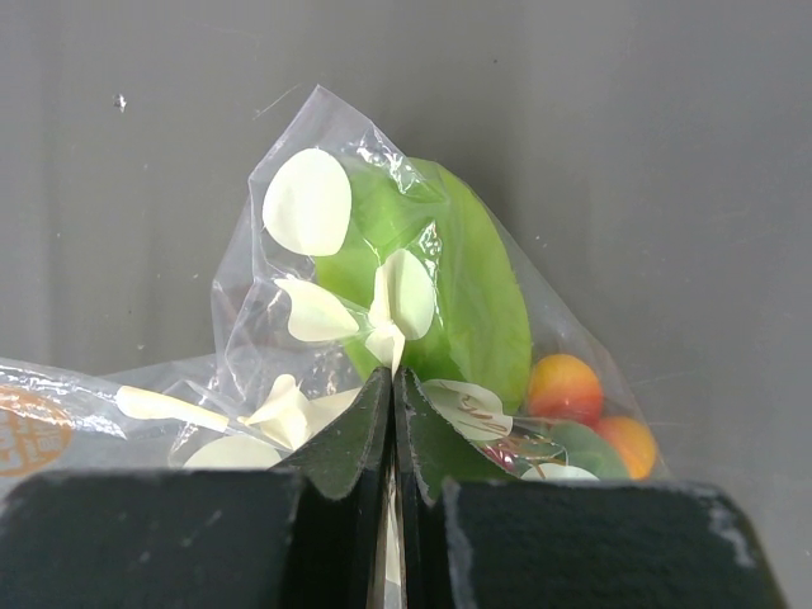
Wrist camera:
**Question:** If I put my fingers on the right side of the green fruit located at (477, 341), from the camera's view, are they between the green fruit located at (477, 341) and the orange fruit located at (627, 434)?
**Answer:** yes

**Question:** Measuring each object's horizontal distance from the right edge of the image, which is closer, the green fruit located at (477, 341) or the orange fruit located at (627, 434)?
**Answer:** the orange fruit

